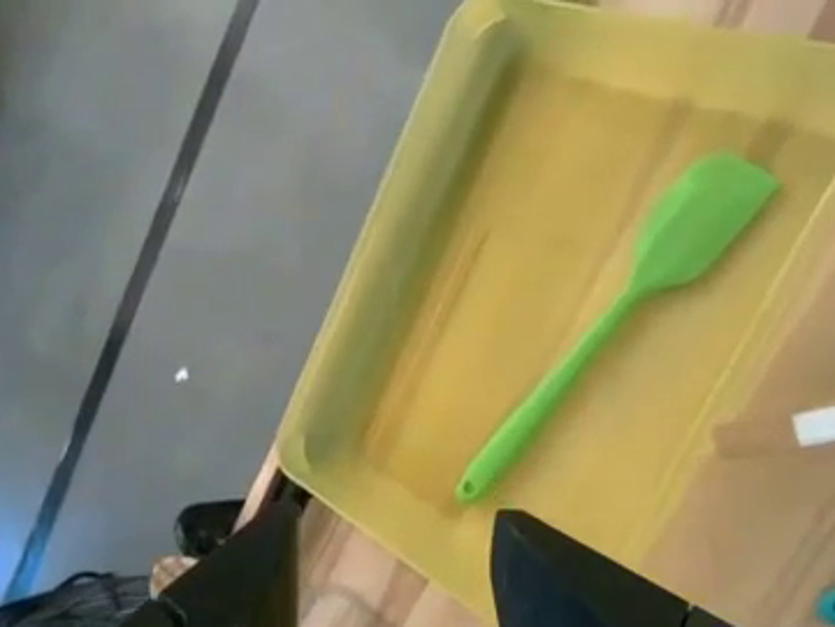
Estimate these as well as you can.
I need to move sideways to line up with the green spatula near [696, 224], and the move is 15.6 centimetres right.
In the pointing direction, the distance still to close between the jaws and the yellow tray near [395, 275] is 31.8 centimetres.
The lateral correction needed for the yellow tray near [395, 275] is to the right.
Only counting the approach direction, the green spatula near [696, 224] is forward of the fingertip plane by 25.0 centimetres.
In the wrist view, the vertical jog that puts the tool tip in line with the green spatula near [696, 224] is 2.4 centimetres up.
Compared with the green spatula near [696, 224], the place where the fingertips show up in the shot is lower.
